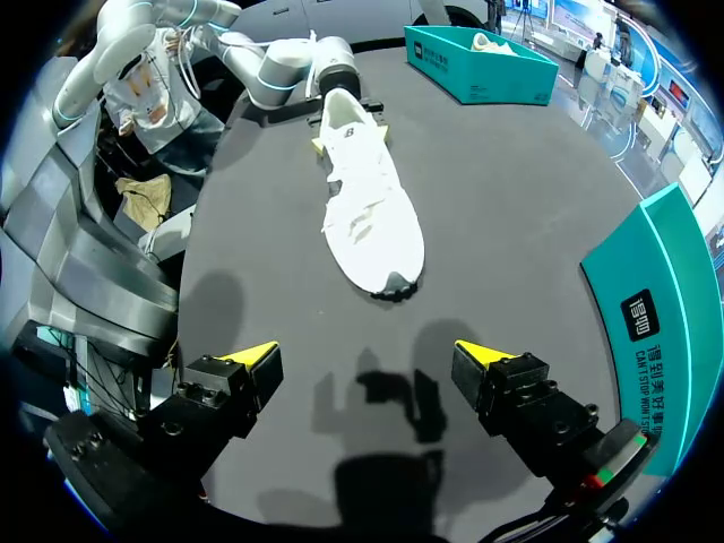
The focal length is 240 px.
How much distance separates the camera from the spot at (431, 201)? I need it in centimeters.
Depth: 31.6 centimeters.
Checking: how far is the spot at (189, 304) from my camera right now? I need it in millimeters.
Estimated at 304 millimeters.
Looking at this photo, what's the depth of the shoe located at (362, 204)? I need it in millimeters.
Approximately 241 millimeters.
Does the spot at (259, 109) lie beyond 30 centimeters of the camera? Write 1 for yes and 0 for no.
1
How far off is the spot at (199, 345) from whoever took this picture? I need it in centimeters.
The spot at (199, 345) sits about 27.0 centimeters away.
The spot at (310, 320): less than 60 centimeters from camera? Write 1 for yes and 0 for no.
1
